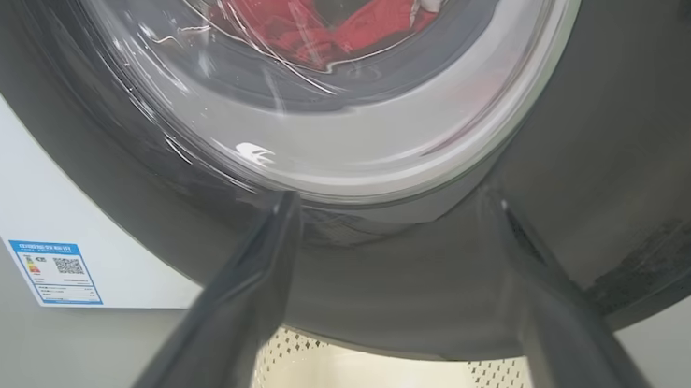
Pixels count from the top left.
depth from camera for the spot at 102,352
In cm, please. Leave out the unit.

53.1

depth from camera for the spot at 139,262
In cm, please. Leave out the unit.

50.4

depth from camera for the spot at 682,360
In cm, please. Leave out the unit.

61.7

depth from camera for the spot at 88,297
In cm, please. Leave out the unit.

54.0

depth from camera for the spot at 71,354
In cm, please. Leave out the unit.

52.5

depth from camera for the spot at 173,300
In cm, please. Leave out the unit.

55.8

